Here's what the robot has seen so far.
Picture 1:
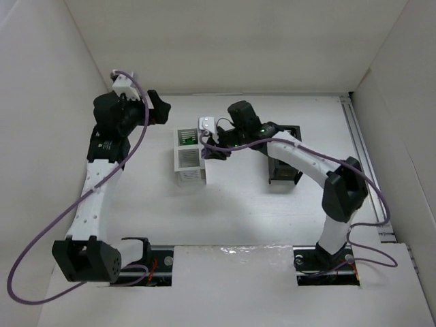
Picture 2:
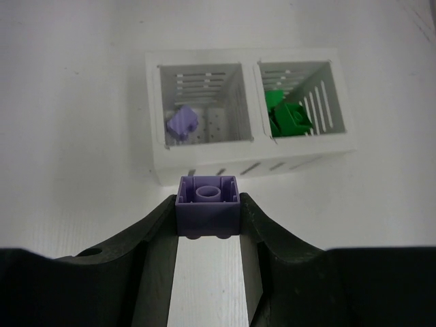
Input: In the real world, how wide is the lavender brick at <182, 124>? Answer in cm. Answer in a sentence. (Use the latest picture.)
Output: A grasp on the lavender brick at <182, 124> requires a jaw opening of about 4.0 centimeters.
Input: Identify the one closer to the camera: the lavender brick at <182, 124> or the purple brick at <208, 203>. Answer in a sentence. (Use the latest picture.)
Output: Of the purple brick at <208, 203> and the lavender brick at <182, 124>, the one nearer the lens is the purple brick.
